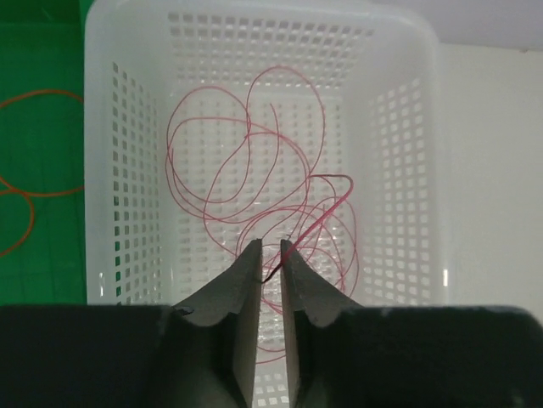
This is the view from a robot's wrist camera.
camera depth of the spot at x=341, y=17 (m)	0.256
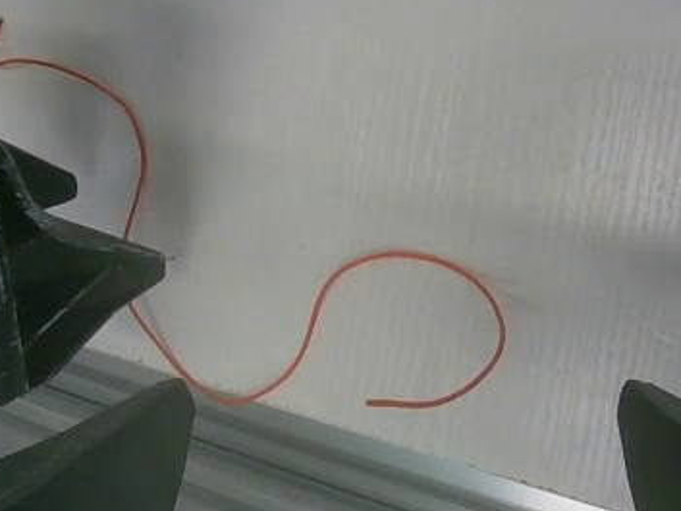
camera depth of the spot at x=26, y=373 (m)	0.268
